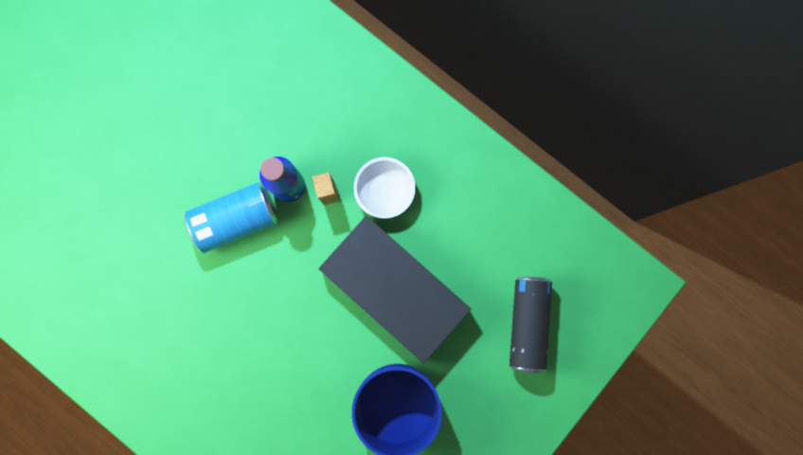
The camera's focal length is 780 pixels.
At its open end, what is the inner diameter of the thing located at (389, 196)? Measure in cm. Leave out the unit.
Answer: 8.1
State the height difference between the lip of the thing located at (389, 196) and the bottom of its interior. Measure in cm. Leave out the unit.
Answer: 3.2
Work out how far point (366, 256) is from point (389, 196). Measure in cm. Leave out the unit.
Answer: 10.9
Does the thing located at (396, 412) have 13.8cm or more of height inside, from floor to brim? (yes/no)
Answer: no
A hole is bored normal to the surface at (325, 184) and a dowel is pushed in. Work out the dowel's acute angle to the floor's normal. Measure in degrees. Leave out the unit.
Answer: 1
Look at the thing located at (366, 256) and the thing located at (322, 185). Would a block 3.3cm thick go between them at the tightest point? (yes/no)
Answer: yes
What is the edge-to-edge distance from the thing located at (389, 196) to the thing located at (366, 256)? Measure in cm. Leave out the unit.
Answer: 0.5
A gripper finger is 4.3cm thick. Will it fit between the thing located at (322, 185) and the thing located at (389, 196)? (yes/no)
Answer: no
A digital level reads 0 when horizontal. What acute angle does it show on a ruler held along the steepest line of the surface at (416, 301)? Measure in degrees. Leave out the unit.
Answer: 0
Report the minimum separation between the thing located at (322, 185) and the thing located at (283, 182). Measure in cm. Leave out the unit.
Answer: 2.0
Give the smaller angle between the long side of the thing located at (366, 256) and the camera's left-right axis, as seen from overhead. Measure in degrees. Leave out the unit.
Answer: 42
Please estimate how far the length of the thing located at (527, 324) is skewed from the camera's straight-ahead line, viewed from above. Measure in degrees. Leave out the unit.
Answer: 8
